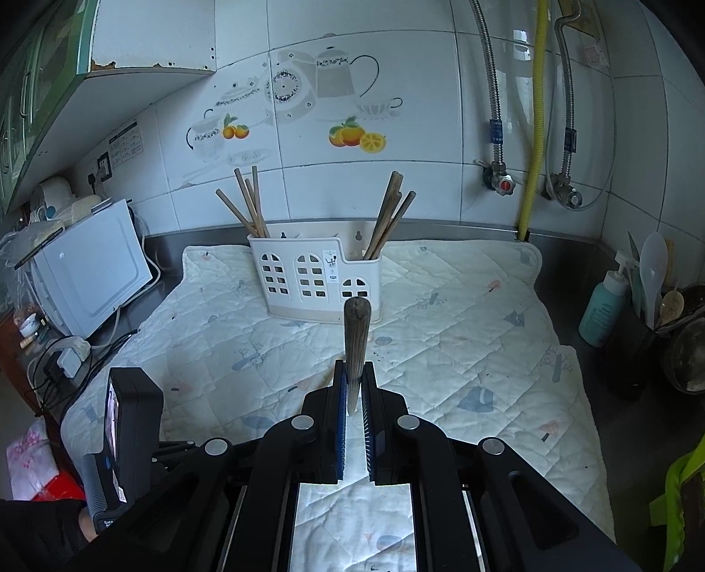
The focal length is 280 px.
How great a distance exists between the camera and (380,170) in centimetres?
45.8

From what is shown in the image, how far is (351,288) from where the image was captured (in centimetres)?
39.5

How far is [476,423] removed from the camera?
25.4 cm

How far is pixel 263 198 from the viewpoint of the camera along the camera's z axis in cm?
52.9

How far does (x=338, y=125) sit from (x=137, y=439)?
1.639ft

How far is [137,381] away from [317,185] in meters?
0.451

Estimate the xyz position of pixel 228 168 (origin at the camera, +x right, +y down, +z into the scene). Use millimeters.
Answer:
(-257, -250, 504)

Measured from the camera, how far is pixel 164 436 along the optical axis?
24.9 cm

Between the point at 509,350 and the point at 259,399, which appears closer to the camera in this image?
the point at 259,399

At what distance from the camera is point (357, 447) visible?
249mm

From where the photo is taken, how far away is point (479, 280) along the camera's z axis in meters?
0.476

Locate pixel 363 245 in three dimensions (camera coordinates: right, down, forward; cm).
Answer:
(1.6, -6.2, 41.8)

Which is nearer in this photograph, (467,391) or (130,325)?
(467,391)

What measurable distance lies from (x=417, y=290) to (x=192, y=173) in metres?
0.551

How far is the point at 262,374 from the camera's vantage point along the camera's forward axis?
1.127ft

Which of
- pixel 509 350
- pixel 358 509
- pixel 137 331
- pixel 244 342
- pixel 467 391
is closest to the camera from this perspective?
pixel 358 509

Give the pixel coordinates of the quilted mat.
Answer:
[463,318]

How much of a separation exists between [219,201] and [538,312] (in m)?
0.677
